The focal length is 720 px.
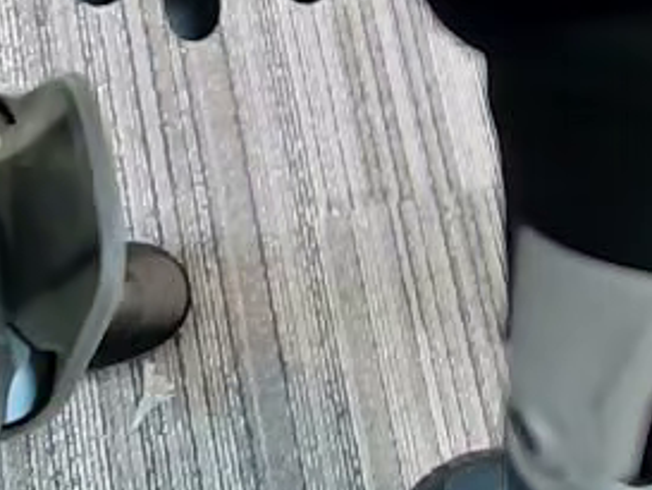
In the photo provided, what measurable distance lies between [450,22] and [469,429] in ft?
1.418

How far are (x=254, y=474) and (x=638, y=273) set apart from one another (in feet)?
1.283

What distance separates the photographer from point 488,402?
1.542 feet

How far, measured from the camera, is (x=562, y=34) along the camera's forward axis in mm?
51

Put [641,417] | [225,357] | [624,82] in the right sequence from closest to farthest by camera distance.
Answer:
[624,82] < [641,417] < [225,357]

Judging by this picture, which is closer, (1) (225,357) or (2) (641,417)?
(2) (641,417)

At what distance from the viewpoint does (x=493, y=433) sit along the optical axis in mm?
467

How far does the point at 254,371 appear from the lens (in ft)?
1.415

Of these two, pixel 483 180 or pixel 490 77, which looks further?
pixel 483 180

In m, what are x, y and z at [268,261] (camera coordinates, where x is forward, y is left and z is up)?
(0.440, 0.035, -0.009)

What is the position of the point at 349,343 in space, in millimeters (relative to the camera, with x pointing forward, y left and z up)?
(449, -14, -57)

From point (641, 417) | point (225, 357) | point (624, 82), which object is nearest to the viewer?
point (624, 82)

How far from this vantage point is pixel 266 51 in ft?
1.492

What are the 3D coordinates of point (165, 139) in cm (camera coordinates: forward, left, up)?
(42.8, 9.7, 6.4)

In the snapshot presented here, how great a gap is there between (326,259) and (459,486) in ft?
0.474

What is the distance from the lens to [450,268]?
0.474 m

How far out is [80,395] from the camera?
1.316ft

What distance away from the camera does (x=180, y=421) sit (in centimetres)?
41.7

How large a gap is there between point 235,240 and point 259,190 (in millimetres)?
35

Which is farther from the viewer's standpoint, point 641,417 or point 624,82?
point 641,417

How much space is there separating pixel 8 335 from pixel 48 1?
14.08 inches

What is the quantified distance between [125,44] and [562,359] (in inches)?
15.89

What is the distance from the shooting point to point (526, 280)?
0.071 metres
